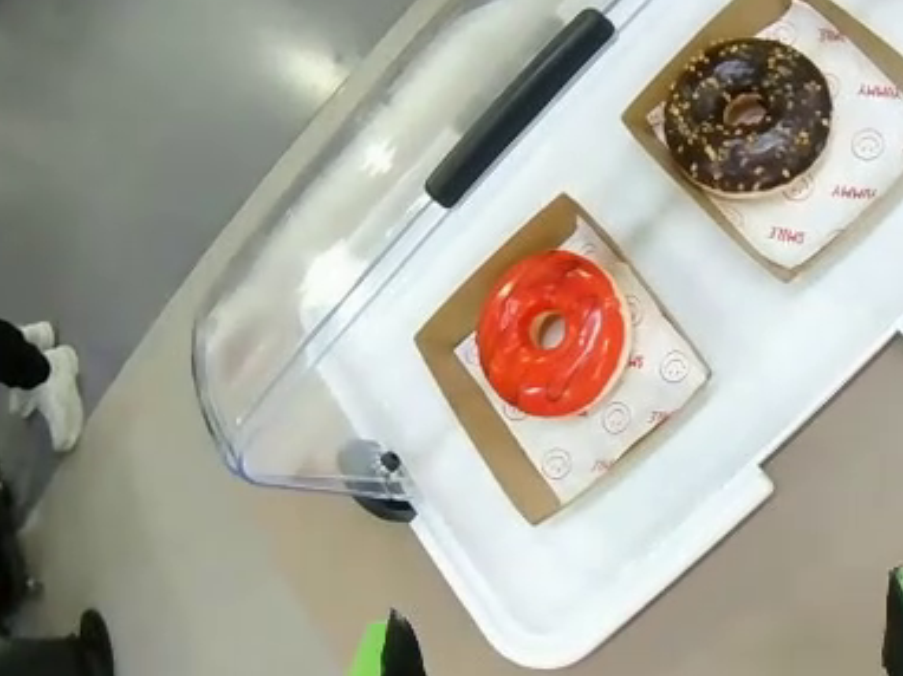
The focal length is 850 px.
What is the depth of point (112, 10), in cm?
251.3
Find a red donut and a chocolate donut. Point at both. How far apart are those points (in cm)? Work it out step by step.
Red donut: pixel (544, 374), depth ≈ 46.8 cm
Chocolate donut: pixel (750, 105), depth ≈ 45.0 cm
Difference across the image ≈ 18.6 cm
Depth difference = 46.8 - 45.0 = 1.8 cm
Straight-line distance = √(difference across the image² + depth difference²) = √(18.6² + 1.8²) = 18.7 cm
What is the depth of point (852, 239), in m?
0.434
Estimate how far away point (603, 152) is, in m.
0.500
